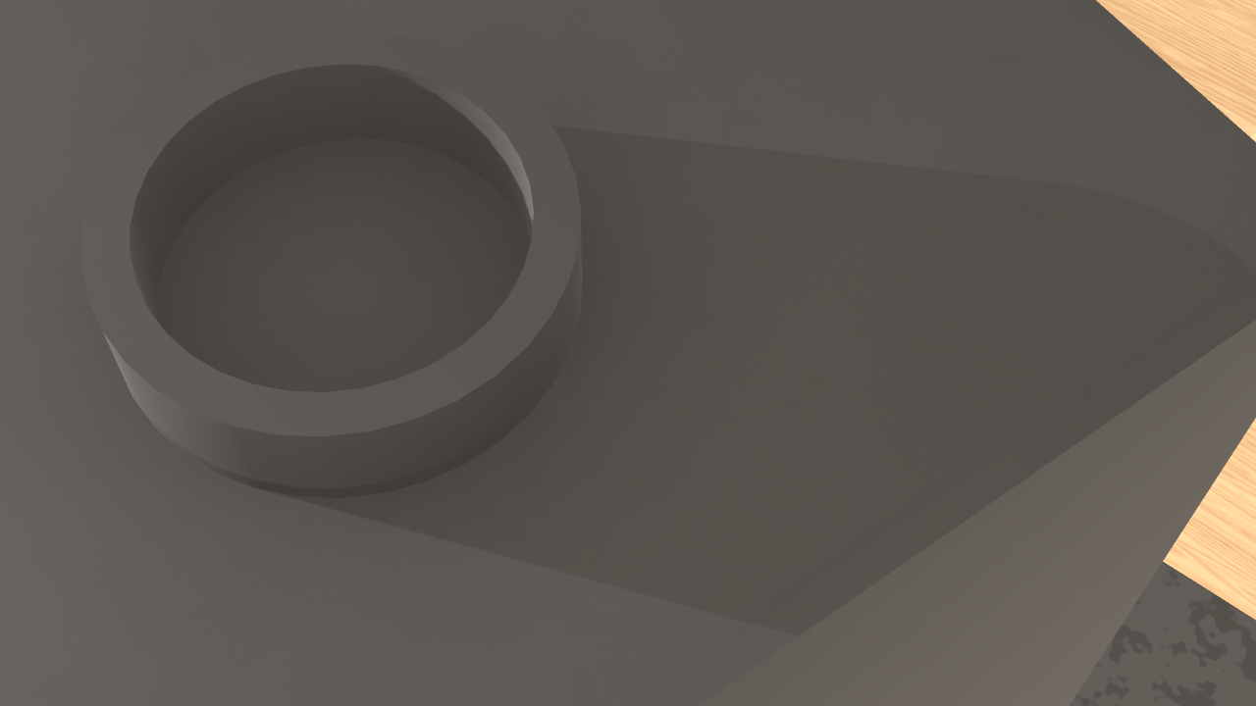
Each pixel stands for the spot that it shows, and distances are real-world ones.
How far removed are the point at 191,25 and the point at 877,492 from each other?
183mm

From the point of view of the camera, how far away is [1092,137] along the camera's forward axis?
0.378 metres

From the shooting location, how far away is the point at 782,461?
1.105 feet

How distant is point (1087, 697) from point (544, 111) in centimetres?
37.7

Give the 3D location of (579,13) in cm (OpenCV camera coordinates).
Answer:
(-1.1, -7.6, 39.5)

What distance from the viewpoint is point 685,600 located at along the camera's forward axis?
32.2cm

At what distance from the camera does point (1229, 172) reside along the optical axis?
374 millimetres

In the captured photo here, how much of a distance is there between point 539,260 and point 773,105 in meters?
0.079

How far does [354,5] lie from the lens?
39.5 centimetres

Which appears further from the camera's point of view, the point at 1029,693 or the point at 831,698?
the point at 1029,693

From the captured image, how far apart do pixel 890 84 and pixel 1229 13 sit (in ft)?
4.682

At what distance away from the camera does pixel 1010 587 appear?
15.71 inches

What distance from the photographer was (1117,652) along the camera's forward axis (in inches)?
26.12

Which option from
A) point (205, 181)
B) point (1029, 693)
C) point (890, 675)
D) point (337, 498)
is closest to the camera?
point (337, 498)

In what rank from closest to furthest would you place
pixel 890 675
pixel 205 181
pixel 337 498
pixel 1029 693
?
pixel 337 498 → pixel 205 181 → pixel 890 675 → pixel 1029 693

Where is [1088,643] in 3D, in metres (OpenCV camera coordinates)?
(0.137, 0.087, 0.527)

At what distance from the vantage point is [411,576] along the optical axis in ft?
1.061

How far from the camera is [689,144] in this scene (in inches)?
14.80

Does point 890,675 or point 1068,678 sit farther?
point 1068,678

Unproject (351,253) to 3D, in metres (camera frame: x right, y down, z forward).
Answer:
(-0.056, -0.020, 0.360)

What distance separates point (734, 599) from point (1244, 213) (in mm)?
140

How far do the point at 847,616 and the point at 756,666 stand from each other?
0.023m
